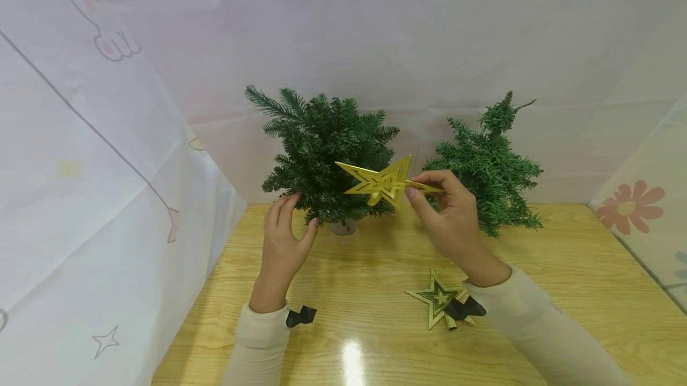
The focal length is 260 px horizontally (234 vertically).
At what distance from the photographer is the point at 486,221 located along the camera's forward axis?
1.605 ft

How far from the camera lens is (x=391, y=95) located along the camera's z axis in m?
0.489

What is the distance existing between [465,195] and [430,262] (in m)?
0.354

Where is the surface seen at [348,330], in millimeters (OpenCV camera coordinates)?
(-7, 299, 498)

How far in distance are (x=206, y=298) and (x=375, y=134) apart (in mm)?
535

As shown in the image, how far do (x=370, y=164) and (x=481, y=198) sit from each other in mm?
221

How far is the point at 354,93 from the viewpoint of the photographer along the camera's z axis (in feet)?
1.585

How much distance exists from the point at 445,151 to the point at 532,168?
15.3 cm

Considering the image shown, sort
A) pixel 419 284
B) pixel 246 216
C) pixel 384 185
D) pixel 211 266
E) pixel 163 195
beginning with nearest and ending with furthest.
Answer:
pixel 384 185, pixel 163 195, pixel 419 284, pixel 211 266, pixel 246 216

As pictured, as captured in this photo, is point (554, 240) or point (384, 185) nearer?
point (384, 185)

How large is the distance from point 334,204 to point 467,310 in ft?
0.837

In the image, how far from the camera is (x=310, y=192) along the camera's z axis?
43.2 centimetres

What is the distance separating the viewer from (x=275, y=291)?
38.1 cm

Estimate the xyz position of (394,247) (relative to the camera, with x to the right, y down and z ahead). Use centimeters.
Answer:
(10.7, 15.3, 64.2)

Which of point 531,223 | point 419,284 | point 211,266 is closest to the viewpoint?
point 531,223

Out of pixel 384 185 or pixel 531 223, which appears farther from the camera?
pixel 531 223

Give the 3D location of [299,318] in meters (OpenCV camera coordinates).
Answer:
(-0.083, 0.221, 0.405)

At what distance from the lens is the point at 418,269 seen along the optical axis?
0.589 metres

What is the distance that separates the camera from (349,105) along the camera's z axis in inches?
16.27

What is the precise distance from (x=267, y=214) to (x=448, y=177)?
28.3cm

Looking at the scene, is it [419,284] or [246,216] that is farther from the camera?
[246,216]

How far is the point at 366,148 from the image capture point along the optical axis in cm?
42.4

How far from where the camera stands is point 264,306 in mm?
375
